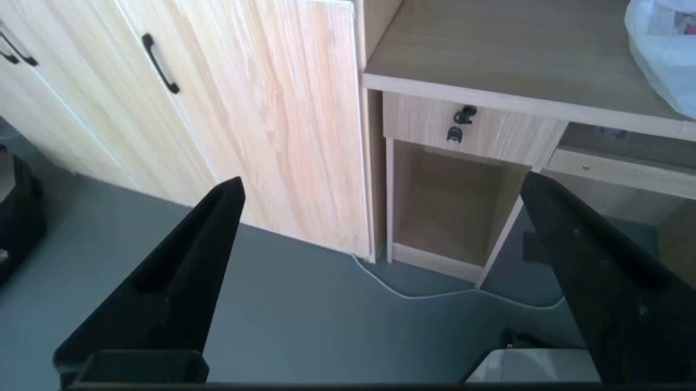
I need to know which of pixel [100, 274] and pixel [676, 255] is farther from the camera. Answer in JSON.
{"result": "pixel [100, 274]"}

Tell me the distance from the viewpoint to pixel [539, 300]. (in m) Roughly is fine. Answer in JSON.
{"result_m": 1.03}

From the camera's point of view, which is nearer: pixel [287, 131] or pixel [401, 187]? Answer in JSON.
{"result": "pixel [287, 131]"}

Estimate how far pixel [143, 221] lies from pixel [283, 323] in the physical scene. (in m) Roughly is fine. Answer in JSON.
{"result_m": 0.67}

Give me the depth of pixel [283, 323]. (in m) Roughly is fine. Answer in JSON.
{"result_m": 1.03}

